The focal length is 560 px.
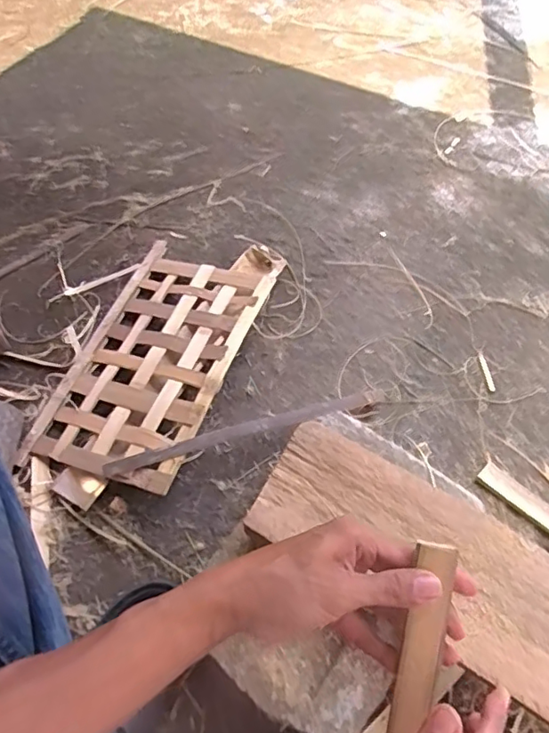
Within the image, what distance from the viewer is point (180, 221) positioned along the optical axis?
95.0 cm

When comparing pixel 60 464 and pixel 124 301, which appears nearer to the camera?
pixel 60 464

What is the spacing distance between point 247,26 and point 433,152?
1.870ft

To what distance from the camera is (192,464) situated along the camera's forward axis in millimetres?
725

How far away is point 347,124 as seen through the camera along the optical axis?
1048 millimetres

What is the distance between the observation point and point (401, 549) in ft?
1.238

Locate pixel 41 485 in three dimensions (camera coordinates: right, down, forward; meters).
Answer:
(-0.294, 0.150, 0.703)

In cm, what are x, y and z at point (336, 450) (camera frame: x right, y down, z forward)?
(6.2, 8.4, 56.1)

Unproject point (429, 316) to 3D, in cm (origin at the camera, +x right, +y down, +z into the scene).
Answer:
(22.6, -7.3, 81.6)

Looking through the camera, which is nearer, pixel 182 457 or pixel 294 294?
pixel 182 457

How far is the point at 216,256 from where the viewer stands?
2.968 ft

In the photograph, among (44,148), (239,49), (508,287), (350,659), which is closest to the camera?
(350,659)

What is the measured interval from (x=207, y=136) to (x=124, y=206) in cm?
22.3

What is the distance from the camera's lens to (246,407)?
2.490 ft

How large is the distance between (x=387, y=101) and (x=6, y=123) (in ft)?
2.437

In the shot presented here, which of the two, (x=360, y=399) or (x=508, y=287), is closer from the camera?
(x=360, y=399)

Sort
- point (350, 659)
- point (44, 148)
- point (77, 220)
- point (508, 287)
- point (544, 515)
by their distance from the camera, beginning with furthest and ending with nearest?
point (44, 148) → point (77, 220) → point (508, 287) → point (544, 515) → point (350, 659)

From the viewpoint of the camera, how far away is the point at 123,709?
1.045ft

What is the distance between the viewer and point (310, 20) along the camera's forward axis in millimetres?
1234

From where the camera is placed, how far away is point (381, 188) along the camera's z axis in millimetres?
964

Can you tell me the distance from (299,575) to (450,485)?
294mm

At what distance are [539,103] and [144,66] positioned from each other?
2.579 ft

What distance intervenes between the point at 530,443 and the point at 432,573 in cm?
41.0
